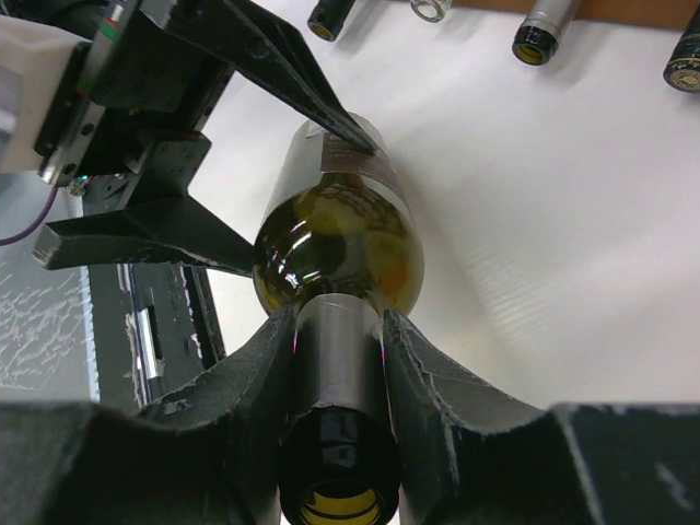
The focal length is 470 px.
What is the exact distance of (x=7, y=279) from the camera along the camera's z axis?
559mm

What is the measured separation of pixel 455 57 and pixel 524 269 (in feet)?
0.627

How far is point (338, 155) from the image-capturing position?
0.732ft

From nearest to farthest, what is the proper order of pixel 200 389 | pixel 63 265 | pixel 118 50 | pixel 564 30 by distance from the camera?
pixel 200 389 → pixel 118 50 → pixel 63 265 → pixel 564 30

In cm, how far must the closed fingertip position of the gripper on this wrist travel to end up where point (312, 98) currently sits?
11.3

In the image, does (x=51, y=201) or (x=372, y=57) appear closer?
(x=372, y=57)

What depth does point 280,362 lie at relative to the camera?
4.42 inches

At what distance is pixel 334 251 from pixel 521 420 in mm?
116

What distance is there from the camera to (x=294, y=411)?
0.106 metres

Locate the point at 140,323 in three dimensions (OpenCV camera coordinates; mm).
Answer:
(-191, 55, 428)

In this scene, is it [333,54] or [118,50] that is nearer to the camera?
[118,50]

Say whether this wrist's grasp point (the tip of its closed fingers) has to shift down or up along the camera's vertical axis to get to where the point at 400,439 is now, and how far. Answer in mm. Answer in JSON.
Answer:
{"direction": "down", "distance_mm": 23}

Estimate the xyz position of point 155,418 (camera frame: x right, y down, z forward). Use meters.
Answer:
(-0.026, 0.021, 0.063)

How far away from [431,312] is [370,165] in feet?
0.422

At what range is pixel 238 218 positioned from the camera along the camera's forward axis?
1.390ft

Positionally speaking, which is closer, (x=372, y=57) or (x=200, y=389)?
(x=200, y=389)

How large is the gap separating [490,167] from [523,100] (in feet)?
0.187

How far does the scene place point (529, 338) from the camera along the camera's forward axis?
279 mm

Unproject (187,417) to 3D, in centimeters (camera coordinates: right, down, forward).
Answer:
(-2.3, 2.2, 6.6)

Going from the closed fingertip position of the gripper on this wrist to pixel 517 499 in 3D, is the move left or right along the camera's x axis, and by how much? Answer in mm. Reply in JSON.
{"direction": "right", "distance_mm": 20}

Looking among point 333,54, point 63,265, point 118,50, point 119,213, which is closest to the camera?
point 118,50

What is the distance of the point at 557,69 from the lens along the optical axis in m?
0.335

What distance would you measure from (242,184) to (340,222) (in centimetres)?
28.1

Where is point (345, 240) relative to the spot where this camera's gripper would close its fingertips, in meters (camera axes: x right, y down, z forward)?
(0.001, -0.026, 0.028)

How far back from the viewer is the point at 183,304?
0.415 m

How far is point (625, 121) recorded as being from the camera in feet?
0.984

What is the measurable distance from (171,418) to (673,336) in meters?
0.268
